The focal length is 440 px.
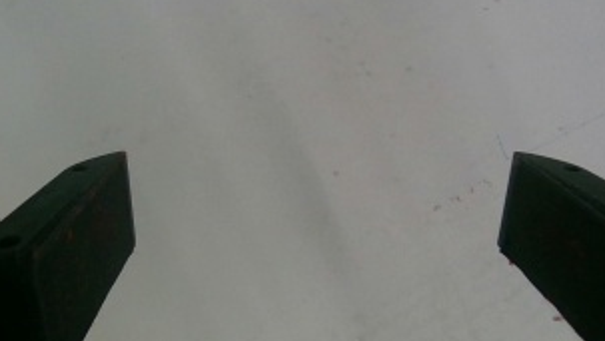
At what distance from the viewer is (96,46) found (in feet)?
0.671

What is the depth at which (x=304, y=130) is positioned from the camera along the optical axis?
222 mm

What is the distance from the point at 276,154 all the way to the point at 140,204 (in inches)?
2.92

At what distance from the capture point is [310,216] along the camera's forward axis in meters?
0.229

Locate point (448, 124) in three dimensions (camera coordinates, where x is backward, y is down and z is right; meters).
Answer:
(-0.230, -0.024, 0.075)

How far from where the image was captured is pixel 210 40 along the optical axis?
21.0 cm

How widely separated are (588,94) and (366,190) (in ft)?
0.419

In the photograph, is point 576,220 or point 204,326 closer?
point 576,220

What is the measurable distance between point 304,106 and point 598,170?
16.2 centimetres

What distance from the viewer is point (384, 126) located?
0.226 metres

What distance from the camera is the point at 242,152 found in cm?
22.0

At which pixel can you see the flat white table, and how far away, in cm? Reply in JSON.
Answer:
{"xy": [302, 58], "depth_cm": 21.6}

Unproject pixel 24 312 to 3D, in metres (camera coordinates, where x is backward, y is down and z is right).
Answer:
(-0.061, 0.020, -0.040)

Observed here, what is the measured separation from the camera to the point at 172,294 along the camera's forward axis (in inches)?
8.99

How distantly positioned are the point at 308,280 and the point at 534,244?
0.155 meters

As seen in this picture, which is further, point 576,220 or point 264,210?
point 264,210

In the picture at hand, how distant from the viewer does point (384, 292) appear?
24.0cm

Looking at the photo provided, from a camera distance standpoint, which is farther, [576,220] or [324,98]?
[324,98]
